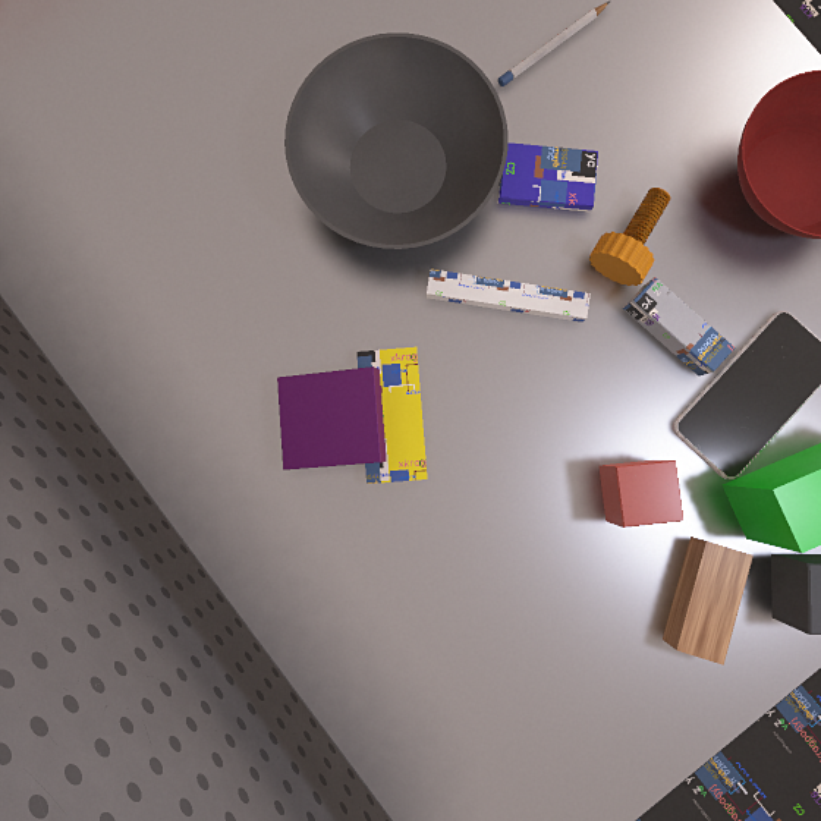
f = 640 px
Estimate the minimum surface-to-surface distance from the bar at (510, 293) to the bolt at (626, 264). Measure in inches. 1.0 in
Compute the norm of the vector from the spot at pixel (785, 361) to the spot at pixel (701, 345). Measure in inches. 3.2 in
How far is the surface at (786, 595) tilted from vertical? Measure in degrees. 0°
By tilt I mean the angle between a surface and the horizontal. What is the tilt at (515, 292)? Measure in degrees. 0°
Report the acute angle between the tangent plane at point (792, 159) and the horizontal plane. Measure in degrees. 0°
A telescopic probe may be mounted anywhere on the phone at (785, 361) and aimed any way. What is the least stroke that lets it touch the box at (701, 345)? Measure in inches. 0.4 in
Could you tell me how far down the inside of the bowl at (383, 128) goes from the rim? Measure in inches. 1.9 in
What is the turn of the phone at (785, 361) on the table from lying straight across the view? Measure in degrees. 46°
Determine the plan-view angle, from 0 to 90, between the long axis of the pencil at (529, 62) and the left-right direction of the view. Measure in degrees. 37°
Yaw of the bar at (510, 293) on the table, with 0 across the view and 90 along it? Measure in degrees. 9°
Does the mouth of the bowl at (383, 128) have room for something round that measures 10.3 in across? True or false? false
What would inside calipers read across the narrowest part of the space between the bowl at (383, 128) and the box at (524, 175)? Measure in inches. 1.0 in
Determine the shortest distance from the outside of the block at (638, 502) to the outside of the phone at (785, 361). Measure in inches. 1.1 in
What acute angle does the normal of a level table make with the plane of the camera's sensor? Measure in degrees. 86°
